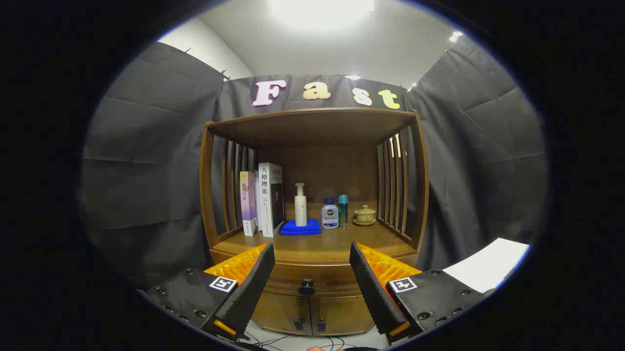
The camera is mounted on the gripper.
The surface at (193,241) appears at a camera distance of 64.8 cm.
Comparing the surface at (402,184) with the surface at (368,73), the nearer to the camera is the surface at (402,184).
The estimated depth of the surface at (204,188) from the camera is 34.2 cm.
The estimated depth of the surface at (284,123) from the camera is 39.9 cm.
